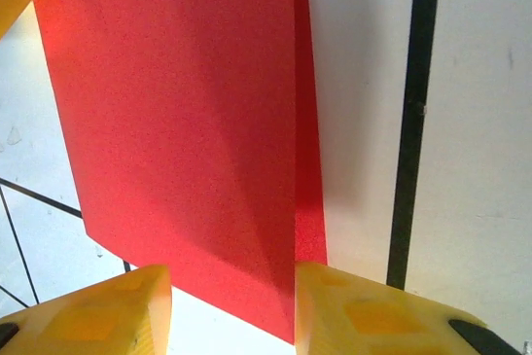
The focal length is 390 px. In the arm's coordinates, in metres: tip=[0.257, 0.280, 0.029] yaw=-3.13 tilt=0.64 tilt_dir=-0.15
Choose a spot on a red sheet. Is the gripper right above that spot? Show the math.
Red sheet: pixel (180, 66)
Where the gripper would land: (264, 247)
Offset right in the picture: about -0.025 m
Offset up in the picture: about 0.047 m
Picture right, in the arm's axes = (cos(yaw), sin(yaw)) = (cos(-3.13), sin(-3.13)) = (-1.000, -0.012)
Picture up, in the arm's axes = (-sin(yaw), cos(yaw)) = (0.012, -1.000)
Move = offset right * picture right + offset up * picture up = -0.025 * (-1.000, -0.012) + 0.047 * (0.012, -1.000) = (0.026, -0.047) m
New position = tip + move = (0.257, 0.280) + (0.026, -0.047) = (0.283, 0.233) m
Distance to move = sqrt(0.026^2 + (-0.047)^2) = 0.054 m
Lined up (within 0.02 m)? 0.054 >= 0.02, so no
